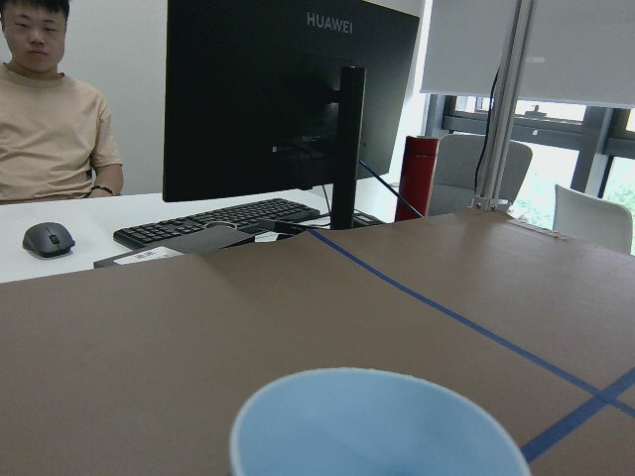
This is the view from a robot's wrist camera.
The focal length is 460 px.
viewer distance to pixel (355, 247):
62cm.
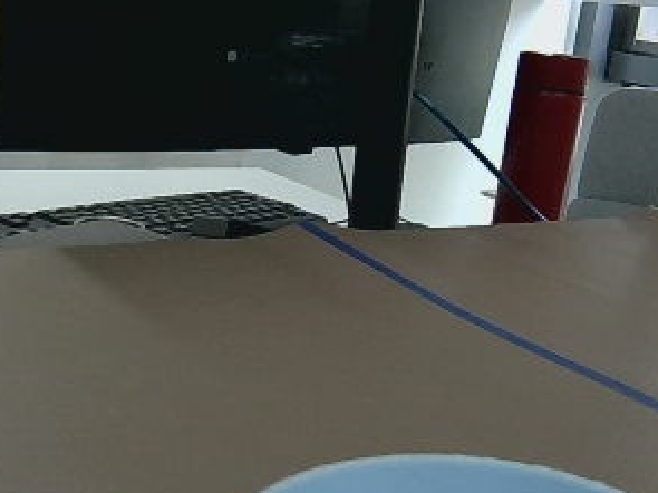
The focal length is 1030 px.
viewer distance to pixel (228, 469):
34cm.
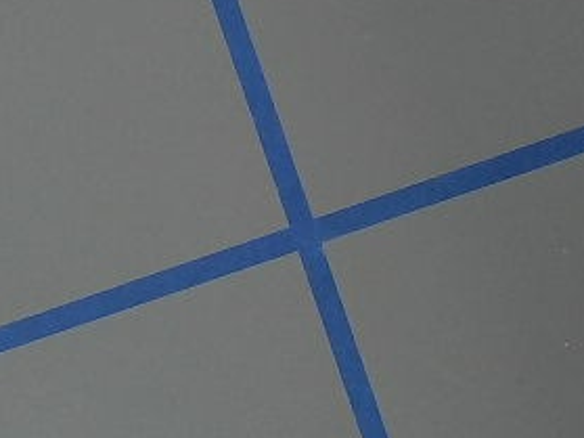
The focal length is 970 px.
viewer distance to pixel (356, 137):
40cm.
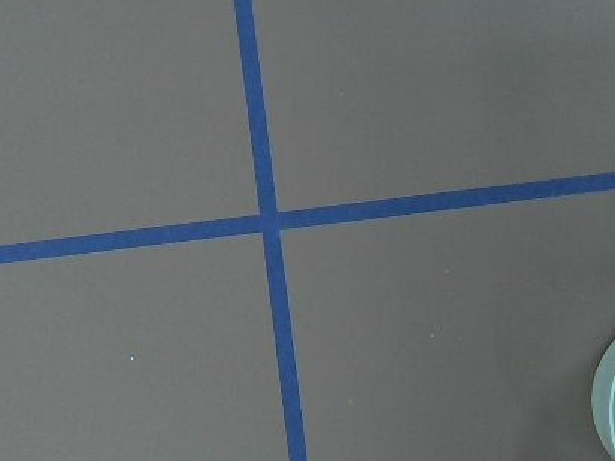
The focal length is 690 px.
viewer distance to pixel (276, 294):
40cm.
